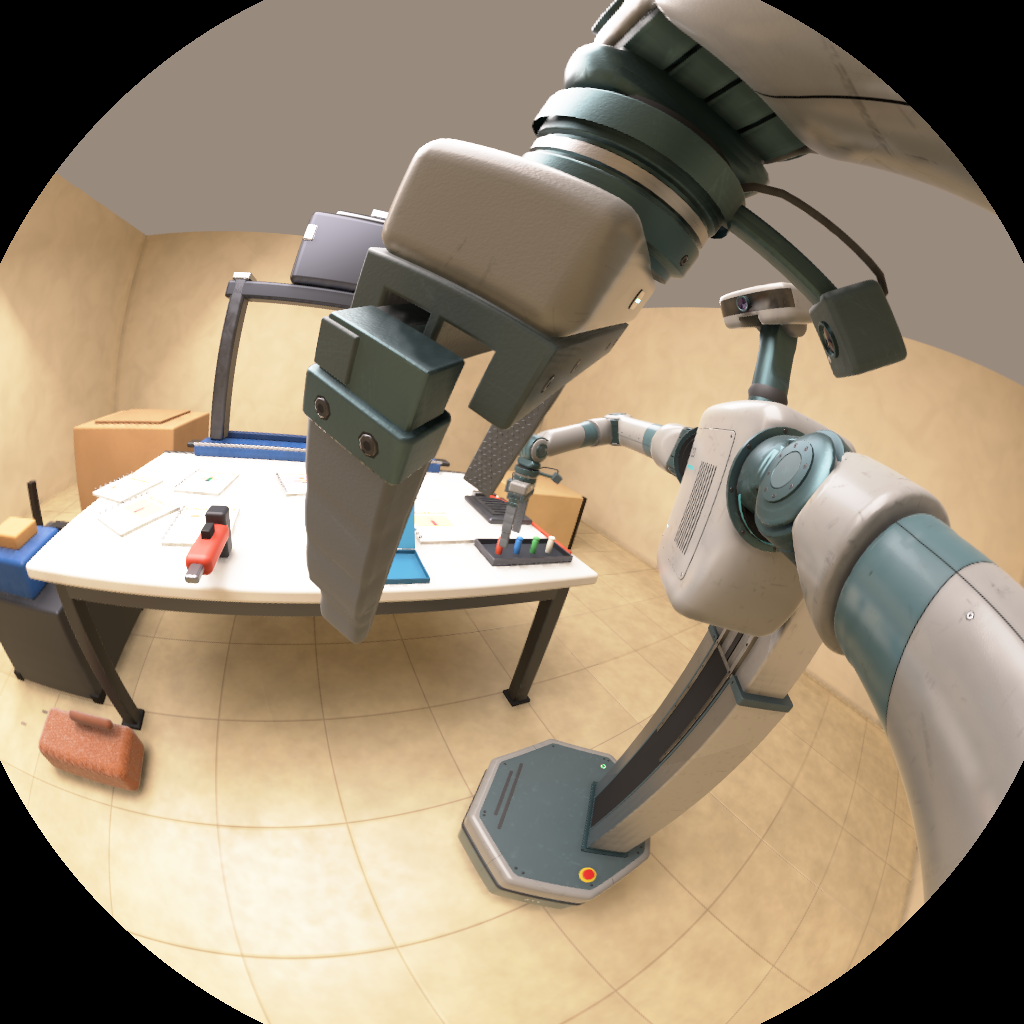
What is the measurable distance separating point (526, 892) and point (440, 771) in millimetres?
581

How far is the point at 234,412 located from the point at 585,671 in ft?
14.823

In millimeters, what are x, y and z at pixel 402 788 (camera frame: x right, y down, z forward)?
(-377, 952, 870)

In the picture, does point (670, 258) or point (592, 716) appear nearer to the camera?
point (670, 258)

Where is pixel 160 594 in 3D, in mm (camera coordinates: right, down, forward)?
(-830, 195, 486)

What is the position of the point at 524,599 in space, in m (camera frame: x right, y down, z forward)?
(0.043, 0.298, 1.142)

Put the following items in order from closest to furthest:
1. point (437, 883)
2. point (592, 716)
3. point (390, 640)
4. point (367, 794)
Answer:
point (437, 883)
point (367, 794)
point (592, 716)
point (390, 640)

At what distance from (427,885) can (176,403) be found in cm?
497.7

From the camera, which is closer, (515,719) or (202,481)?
(202,481)

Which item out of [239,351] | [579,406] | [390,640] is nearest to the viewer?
[390,640]

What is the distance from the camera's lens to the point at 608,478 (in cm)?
409.8

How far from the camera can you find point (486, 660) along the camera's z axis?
5.400ft

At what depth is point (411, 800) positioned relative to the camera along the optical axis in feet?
2.738

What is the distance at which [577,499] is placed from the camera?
124.31 inches

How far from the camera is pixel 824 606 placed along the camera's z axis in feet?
0.438

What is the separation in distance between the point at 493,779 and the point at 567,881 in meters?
0.384

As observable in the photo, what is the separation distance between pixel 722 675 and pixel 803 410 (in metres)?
2.882

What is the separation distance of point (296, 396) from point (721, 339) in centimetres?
480.5

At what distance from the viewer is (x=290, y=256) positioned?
265.5 cm

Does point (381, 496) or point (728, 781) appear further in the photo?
point (728, 781)

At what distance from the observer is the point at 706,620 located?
1.246ft

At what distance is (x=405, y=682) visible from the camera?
4.465 ft

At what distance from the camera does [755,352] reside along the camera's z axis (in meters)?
2.419
